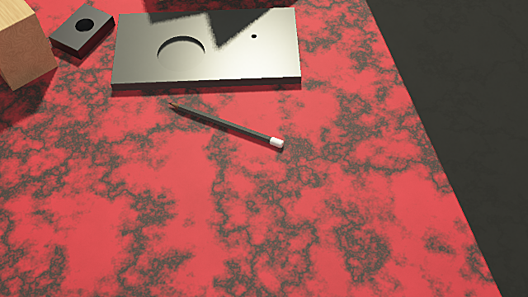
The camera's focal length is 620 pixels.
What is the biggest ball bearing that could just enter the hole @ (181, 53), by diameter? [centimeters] 5.4
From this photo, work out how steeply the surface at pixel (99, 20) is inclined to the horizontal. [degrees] 0
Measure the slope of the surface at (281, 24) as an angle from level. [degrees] 0
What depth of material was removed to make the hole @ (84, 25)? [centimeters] 1.2
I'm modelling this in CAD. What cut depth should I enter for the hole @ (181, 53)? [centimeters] 0.5
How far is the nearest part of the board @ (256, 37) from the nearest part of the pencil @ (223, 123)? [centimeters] 2.3
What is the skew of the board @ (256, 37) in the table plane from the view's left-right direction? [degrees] 2
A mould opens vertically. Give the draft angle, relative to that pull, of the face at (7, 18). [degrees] 90
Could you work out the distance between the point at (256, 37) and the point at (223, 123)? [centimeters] 12.3
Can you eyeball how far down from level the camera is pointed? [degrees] 57
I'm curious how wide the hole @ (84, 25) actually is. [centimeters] 2.2
